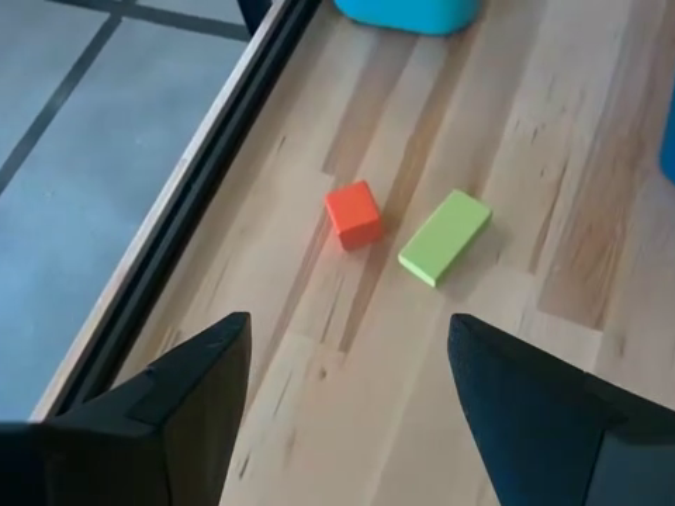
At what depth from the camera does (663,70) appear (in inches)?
12.91

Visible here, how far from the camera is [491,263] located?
29.2 cm

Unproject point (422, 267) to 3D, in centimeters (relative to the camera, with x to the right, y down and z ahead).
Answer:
(5.2, 0.9, 28.4)

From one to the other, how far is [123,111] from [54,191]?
35.8 cm

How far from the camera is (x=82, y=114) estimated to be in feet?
5.14

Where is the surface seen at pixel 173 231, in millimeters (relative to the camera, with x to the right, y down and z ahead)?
(-117, -15, 320)

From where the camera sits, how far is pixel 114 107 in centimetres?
156.0

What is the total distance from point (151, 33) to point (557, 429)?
1969 millimetres

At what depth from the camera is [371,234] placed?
29.8 centimetres

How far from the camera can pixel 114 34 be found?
170.8 centimetres

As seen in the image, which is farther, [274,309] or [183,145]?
[183,145]

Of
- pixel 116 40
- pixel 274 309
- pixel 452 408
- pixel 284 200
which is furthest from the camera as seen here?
pixel 116 40

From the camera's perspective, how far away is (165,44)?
5.410 ft

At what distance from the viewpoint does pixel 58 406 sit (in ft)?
0.94

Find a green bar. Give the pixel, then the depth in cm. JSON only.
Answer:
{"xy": [445, 235], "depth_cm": 29.0}

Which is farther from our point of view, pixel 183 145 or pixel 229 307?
pixel 183 145

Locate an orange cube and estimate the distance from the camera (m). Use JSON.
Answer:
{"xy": [352, 212], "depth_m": 0.289}

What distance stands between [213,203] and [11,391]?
4.127 ft

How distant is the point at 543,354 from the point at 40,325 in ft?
4.92
